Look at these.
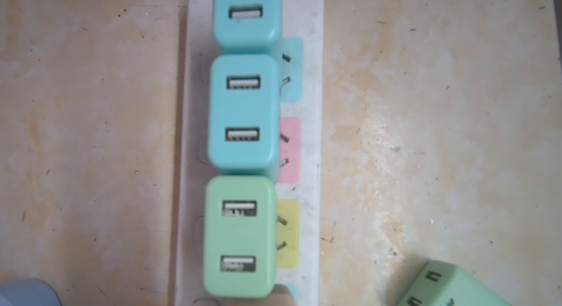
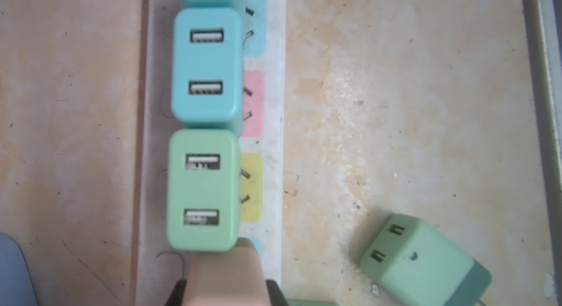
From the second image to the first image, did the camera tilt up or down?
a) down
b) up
b)
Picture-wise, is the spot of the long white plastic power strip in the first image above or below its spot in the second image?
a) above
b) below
b)
